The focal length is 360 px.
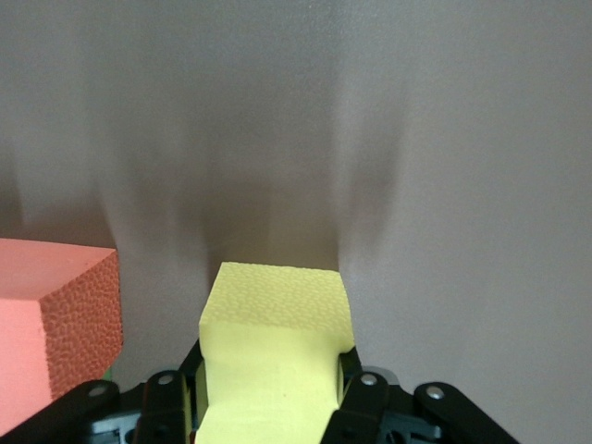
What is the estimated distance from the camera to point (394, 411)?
106 mm

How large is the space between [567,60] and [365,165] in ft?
0.325

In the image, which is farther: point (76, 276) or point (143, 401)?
point (76, 276)

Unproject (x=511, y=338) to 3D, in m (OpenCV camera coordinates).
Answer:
(0.118, 0.062, 0.197)

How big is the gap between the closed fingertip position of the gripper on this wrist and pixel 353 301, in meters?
0.052

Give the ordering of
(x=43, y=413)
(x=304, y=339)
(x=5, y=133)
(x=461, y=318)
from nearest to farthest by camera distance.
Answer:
(x=43, y=413) → (x=304, y=339) → (x=5, y=133) → (x=461, y=318)

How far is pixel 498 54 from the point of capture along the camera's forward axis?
157 millimetres

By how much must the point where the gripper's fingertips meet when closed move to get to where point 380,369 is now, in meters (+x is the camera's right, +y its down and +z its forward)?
(0.056, 0.019, 0.037)

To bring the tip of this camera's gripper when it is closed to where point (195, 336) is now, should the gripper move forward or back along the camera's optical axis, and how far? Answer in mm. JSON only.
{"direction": "forward", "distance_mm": 30}

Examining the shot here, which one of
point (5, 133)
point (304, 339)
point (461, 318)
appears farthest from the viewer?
point (461, 318)

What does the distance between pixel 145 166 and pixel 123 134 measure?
17 mm

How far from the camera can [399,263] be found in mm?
184

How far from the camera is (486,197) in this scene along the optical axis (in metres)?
0.175

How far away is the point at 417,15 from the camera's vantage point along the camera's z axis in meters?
0.153

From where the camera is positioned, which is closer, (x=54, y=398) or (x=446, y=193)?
(x=54, y=398)

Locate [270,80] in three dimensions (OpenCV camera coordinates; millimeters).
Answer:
(-13, -65, 159)

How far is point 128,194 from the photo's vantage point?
6.79 inches

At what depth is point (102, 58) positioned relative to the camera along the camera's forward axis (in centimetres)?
15.6

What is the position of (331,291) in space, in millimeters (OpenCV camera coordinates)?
(15, 29, 160)

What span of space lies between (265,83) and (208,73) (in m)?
0.025

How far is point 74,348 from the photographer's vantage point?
0.486 feet

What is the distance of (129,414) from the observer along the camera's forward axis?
10.5 centimetres

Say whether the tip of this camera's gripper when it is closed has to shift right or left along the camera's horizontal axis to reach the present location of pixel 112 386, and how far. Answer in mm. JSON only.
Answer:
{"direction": "left", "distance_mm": 47}

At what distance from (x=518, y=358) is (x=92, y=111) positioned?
0.255m

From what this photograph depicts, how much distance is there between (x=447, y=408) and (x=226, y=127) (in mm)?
138

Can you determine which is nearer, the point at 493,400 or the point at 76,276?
the point at 76,276

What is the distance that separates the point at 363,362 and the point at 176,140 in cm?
15.3
